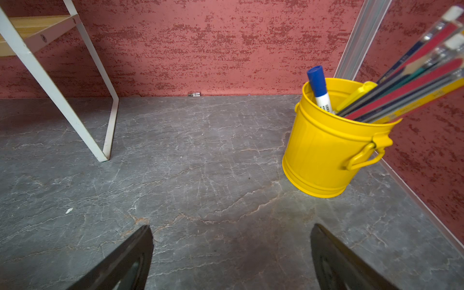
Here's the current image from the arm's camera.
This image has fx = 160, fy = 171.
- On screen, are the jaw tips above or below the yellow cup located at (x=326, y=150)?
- below
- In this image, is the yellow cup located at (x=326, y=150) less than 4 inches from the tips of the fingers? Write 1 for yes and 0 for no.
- 0
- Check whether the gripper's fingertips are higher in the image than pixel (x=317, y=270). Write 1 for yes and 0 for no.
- 1
